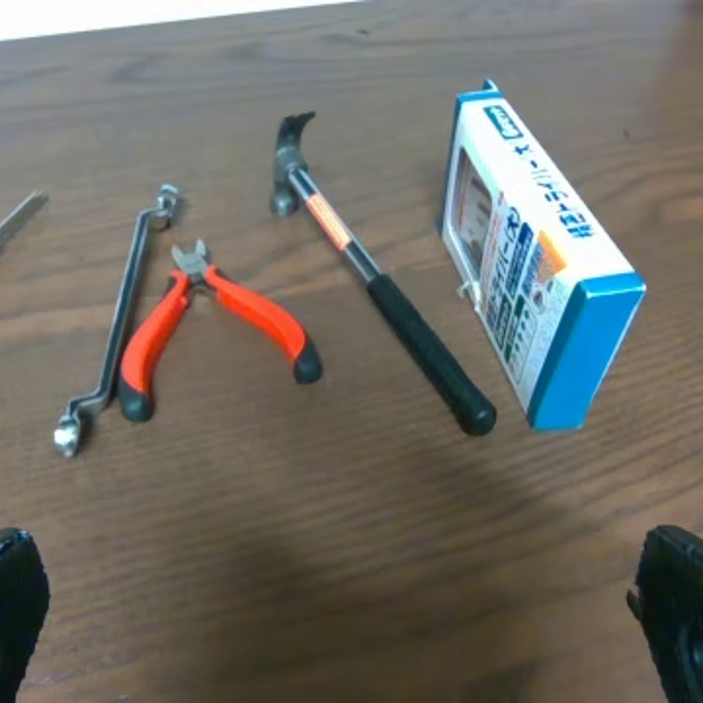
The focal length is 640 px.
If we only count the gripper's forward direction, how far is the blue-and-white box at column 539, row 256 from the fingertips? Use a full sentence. Measured along the approach axis, the fingertips are short of the blue-and-white box at column 539, row 256 by 14.5 centimeters.
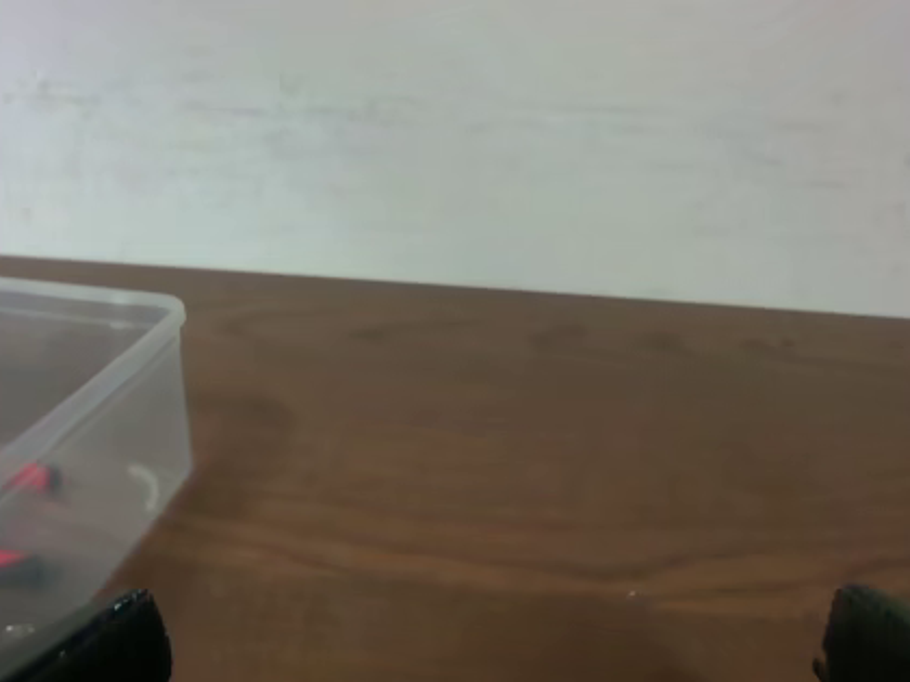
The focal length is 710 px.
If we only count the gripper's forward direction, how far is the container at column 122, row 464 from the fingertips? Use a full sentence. Measured along the approach axis, the fingertips are short of the container at column 122, row 464 by 19.0 centimeters.
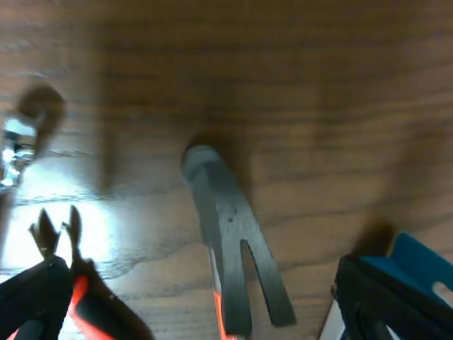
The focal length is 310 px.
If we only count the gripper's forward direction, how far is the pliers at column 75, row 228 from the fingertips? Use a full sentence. Measured along the approach axis, the fingertips are short of the pliers at column 75, row 228 by 2.9 centimeters.
